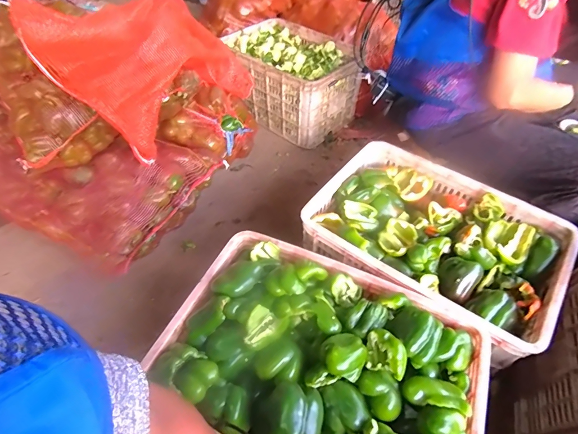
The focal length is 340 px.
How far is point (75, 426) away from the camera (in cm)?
15.0

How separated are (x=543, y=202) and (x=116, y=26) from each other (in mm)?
1053

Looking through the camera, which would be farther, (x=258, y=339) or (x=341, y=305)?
(x=341, y=305)

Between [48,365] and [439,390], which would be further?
[439,390]

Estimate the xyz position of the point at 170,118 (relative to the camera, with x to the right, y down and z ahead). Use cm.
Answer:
(-36.4, -30.1, 105.5)

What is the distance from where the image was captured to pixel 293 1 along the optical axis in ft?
5.282

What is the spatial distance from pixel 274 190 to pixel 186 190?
0.308m

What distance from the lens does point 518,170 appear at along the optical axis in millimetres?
784

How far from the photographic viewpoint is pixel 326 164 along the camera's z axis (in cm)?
129.9

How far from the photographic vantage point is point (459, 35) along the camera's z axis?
75.9 centimetres

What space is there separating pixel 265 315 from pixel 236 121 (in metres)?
0.793

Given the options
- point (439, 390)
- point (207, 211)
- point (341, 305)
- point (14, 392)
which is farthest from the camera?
point (207, 211)

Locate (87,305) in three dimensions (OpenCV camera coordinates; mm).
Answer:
(-543, 239, 928)

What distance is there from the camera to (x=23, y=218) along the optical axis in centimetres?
95.5

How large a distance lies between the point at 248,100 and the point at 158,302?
84.8 centimetres

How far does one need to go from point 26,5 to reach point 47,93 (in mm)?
186

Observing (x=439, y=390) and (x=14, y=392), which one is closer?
(x=14, y=392)

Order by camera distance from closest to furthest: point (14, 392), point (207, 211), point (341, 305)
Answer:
point (14, 392) < point (341, 305) < point (207, 211)

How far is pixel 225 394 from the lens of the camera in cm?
51.9

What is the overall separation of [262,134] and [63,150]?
721 millimetres

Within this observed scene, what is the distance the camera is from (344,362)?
51.5 cm

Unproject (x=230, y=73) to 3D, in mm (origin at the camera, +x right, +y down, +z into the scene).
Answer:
(-207, -512, 1224)

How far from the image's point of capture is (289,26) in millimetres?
1454
